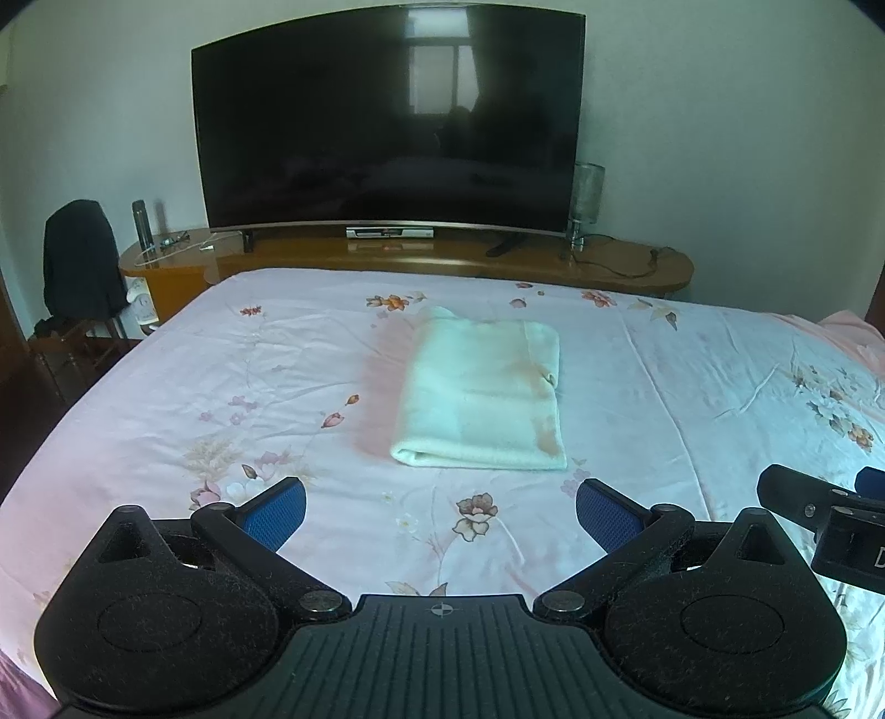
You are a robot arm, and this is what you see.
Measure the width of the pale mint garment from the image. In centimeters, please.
17.5
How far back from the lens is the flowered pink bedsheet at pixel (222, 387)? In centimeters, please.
49.2
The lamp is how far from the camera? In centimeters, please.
118.5
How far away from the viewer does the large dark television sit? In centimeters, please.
100.7
